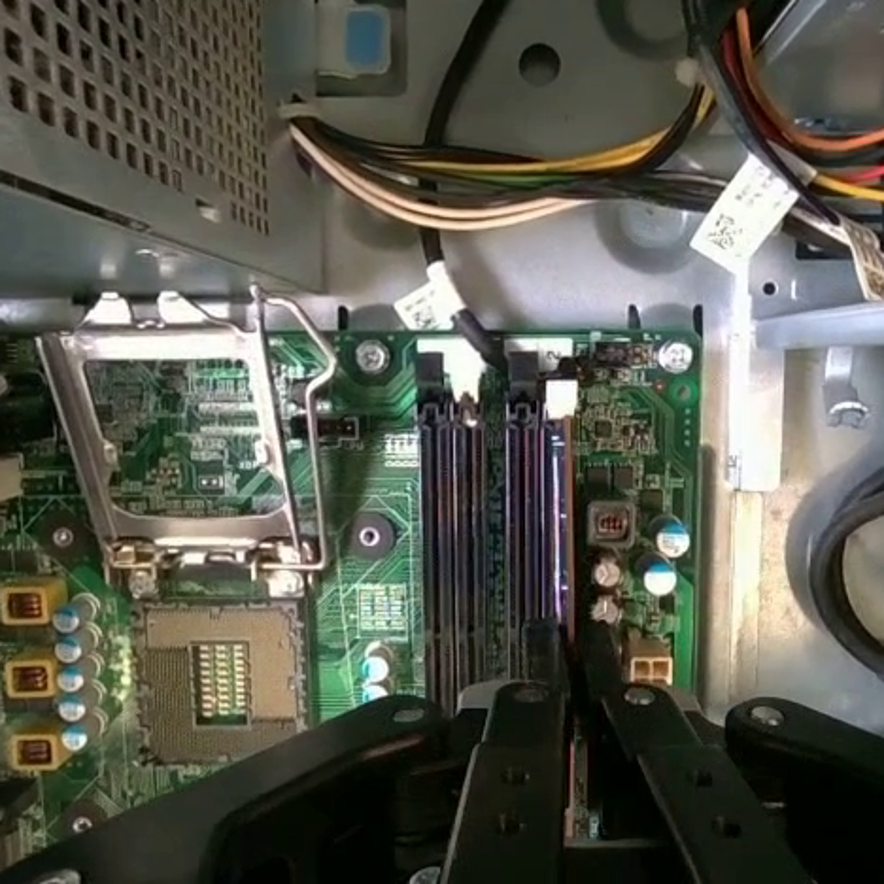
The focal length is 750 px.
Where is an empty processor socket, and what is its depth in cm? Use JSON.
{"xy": [216, 679], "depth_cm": 18.4}
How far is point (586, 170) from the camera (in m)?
0.174
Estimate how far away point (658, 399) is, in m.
0.179
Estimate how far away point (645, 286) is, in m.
0.186
